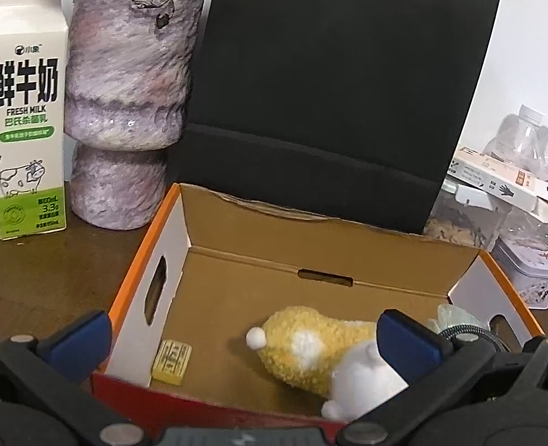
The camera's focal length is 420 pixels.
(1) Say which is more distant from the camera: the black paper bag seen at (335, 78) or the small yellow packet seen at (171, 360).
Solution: The black paper bag.
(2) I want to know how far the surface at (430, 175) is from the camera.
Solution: 38.3 centimeters.
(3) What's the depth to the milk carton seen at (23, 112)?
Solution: 29.8 centimeters.
